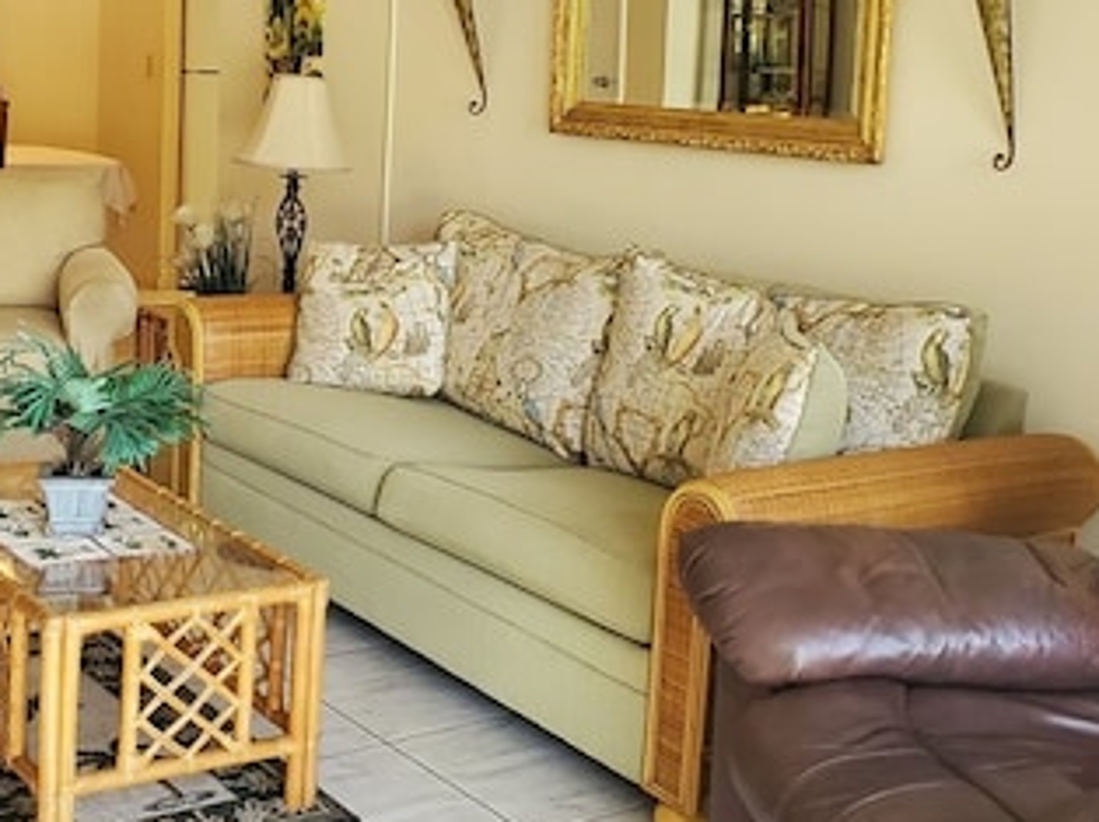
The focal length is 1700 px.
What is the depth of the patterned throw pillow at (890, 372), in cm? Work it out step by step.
Edges: (787, 316), (975, 318)
Physical size ≈ 34.1 cm
Size in the image = √((975 - 787)² + (318 - 316)²) = 188 px
Depth = focal length · physical size / size in the image = 1700 · 34.1 / 188 = 308.4 cm
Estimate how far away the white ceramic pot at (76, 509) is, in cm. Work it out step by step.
Edges: (41, 497), (112, 497)
Physical size ≈ 12.5 cm
Size in the image = 112 - 41 = 71 px
Depth = focal length · physical size / size in the image = 1700 · 12.5 / 71 = 299.3 cm
